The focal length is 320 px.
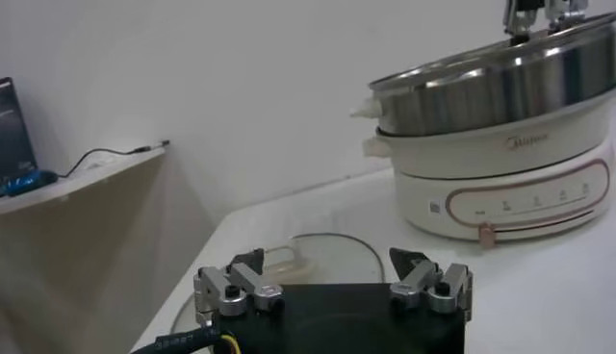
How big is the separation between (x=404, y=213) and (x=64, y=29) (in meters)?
0.856

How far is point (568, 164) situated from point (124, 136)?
876mm

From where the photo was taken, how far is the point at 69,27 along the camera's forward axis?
28.52 inches

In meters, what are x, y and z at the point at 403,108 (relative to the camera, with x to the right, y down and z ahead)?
(0.112, -0.087, 0.382)

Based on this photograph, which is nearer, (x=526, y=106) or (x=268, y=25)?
(x=526, y=106)

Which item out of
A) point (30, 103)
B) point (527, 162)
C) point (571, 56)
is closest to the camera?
point (571, 56)

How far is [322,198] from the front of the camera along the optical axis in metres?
0.718

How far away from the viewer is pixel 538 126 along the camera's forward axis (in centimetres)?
31.4

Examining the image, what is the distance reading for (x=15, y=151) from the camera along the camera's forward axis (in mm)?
757

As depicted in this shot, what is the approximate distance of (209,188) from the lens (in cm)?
81.9

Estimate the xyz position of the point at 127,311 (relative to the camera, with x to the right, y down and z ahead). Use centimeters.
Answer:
(-54.7, 39.0, 93.3)

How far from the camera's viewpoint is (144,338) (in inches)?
16.38

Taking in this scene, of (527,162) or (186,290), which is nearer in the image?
(527,162)

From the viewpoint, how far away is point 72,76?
755mm

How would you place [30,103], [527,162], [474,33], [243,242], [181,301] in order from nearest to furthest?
[527,162] → [181,301] → [243,242] → [474,33] → [30,103]

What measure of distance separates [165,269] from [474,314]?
2.724 ft

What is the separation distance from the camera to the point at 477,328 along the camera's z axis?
283 mm

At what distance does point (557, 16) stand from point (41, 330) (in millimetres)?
1426

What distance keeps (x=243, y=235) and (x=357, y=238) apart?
25.4cm

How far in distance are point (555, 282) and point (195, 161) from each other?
29.17 inches

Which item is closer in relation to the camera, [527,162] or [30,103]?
[527,162]

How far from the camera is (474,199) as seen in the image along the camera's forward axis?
359 mm

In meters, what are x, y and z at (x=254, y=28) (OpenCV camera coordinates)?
(-0.127, -0.341, 0.709)
